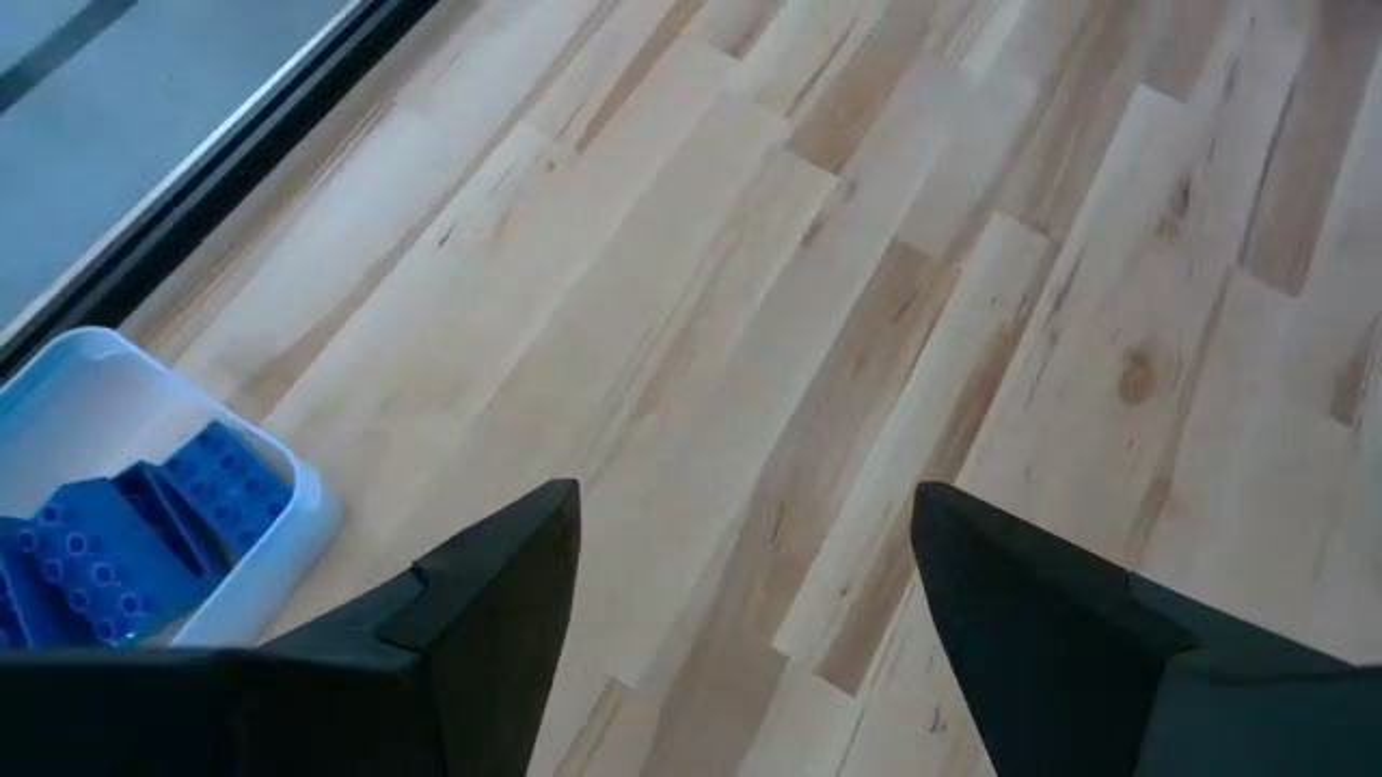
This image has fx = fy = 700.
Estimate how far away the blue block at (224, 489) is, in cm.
29.8
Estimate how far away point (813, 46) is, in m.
0.438
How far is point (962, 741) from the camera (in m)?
0.311
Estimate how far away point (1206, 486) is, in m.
0.356
